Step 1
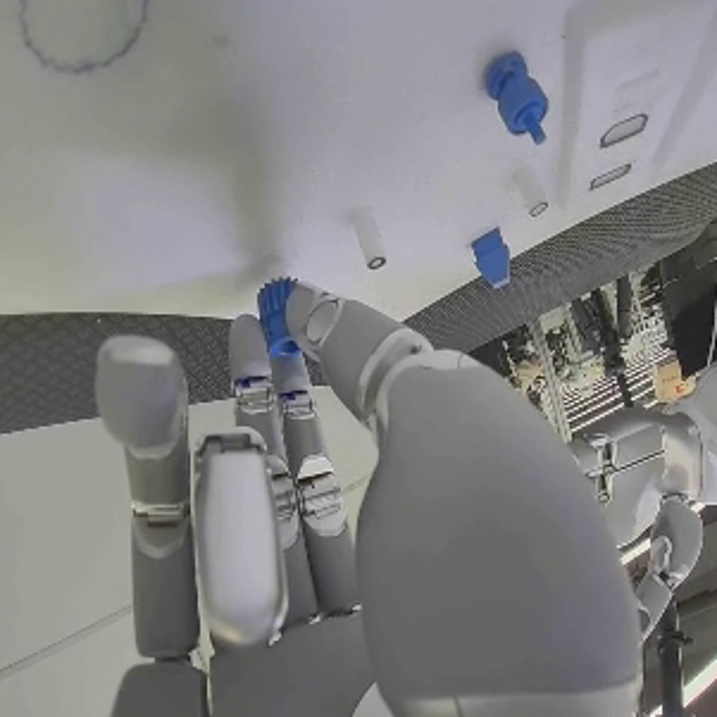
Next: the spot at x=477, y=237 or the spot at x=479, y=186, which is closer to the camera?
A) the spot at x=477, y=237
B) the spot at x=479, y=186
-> B
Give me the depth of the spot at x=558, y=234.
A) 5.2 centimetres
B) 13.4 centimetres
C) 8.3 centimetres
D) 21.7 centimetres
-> D
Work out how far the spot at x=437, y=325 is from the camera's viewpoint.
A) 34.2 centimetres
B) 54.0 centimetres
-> A
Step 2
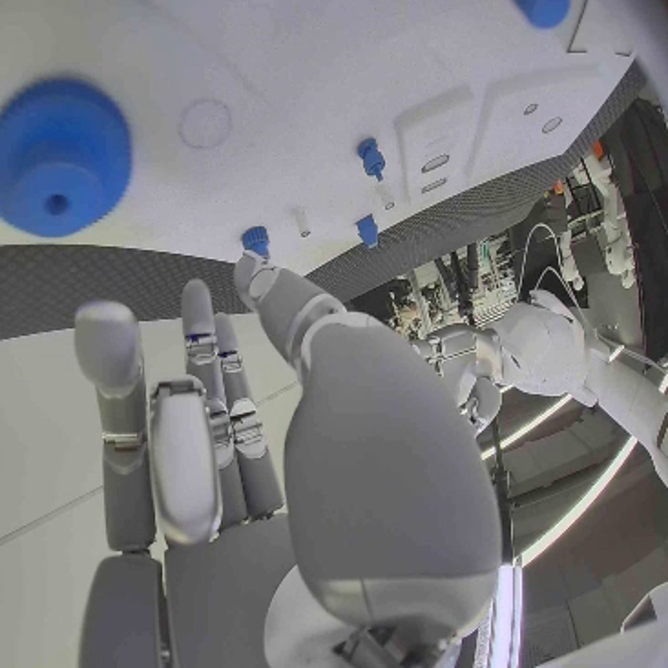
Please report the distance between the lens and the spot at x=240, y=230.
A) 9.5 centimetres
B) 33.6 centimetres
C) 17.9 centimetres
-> C
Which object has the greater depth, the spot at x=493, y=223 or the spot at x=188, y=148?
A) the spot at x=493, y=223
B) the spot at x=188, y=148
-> A
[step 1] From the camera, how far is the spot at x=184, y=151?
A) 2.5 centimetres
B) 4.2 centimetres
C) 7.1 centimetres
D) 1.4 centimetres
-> C
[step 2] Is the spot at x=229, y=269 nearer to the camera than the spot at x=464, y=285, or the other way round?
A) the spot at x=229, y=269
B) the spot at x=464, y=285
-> A
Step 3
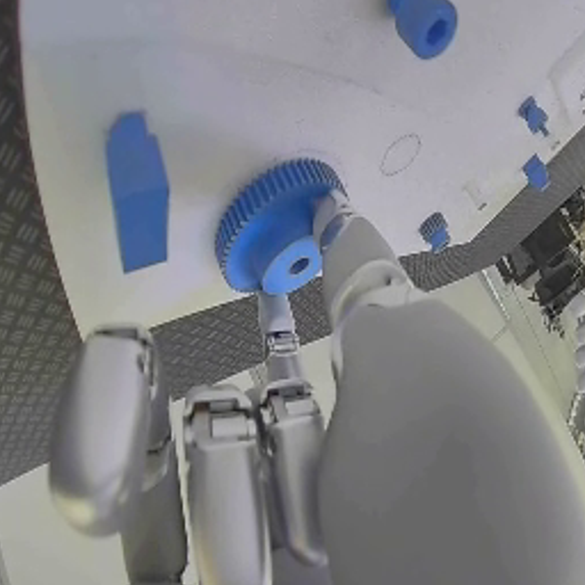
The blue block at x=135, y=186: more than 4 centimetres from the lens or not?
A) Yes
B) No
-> A
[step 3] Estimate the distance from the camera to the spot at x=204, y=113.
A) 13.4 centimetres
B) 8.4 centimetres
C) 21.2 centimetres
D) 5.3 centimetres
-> B
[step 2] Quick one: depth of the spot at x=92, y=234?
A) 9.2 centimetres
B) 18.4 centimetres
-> A
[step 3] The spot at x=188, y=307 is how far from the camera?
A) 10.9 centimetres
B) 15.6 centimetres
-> B
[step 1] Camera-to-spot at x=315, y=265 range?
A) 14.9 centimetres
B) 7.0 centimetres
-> A
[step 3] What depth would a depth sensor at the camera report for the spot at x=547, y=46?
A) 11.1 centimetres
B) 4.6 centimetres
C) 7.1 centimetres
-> A
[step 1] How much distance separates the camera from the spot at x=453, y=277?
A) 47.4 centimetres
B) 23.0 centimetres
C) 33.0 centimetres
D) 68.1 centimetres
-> B
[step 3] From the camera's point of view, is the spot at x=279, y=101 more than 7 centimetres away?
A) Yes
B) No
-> A
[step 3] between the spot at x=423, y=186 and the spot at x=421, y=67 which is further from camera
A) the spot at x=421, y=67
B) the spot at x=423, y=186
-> B
